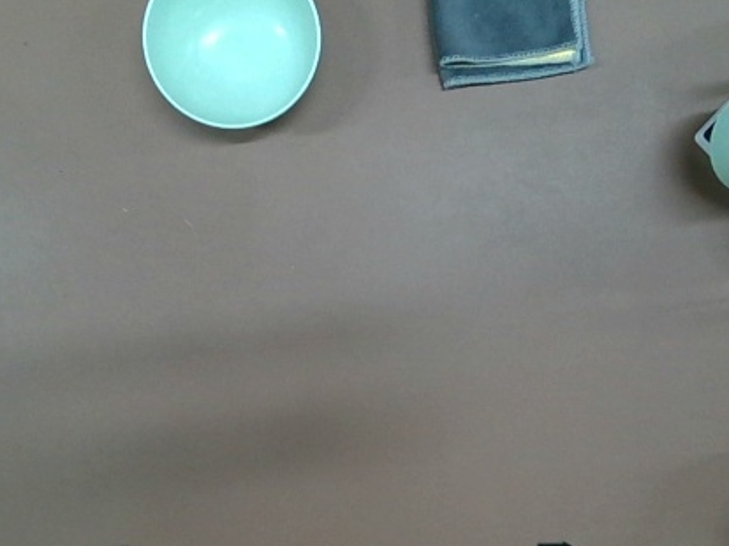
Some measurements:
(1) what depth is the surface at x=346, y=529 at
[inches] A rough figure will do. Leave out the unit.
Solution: 23
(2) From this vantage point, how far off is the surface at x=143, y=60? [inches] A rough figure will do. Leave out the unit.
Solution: 23
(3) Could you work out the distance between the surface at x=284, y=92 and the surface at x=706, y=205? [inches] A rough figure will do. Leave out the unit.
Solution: 14
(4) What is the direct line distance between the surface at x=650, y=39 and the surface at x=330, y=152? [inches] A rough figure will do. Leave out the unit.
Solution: 11
